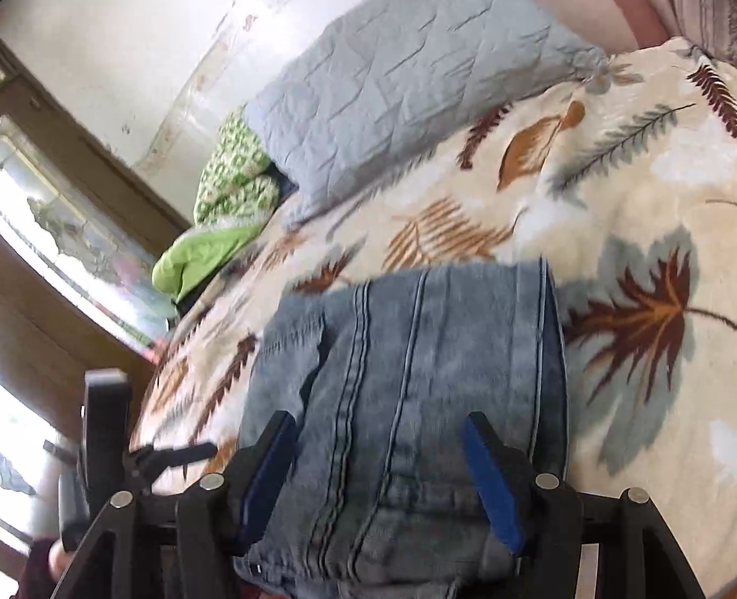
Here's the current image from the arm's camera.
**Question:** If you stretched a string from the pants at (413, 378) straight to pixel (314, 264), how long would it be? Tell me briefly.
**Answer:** Roughly 33.9 cm.

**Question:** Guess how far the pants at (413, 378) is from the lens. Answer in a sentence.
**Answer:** The pants at (413, 378) sit about 16.5 cm away.

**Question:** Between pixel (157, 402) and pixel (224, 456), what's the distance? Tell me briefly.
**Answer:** Estimated: 41.6 cm.

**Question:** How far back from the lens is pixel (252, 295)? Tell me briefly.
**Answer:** Roughly 55.5 cm.

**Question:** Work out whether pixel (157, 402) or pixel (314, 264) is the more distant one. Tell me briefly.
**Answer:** Looks like pixel (157, 402).

